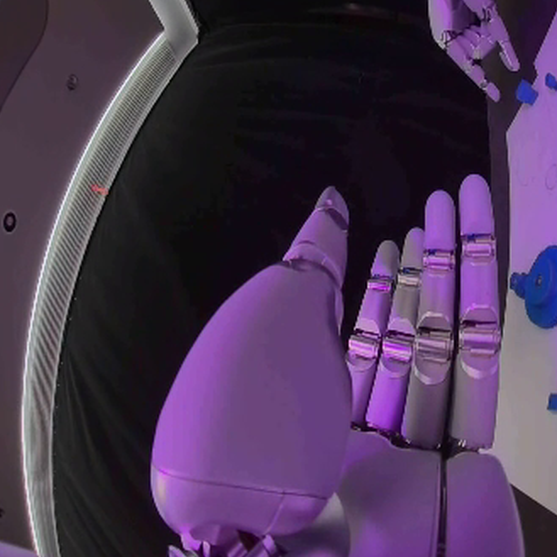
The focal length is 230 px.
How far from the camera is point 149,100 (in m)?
1.268

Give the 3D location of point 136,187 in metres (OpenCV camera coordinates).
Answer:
(-0.753, -0.380, 1.063)

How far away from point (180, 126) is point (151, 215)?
409 millimetres

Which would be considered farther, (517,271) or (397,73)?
(397,73)

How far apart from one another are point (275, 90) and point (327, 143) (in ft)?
1.182

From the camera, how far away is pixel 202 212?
812 millimetres

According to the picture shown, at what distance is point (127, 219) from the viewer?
3.356 feet

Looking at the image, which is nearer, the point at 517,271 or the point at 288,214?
the point at 517,271

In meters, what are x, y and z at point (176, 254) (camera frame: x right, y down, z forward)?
(-0.376, -0.072, 0.814)

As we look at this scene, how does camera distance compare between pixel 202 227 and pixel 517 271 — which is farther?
pixel 202 227

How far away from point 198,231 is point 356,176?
0.545 meters

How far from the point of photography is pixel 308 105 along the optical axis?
0.758 metres

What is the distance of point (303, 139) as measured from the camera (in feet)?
2.376

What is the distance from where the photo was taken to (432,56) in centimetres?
63.8

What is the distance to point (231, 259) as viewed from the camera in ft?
2.338

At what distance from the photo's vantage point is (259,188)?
2.415 ft

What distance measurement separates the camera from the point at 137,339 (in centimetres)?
80.8

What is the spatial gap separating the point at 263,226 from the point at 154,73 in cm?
140.2

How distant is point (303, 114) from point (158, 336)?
2.684 feet

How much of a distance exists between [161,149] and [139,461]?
1122 mm

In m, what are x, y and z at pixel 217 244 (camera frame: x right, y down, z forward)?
(-0.201, -0.089, 0.748)
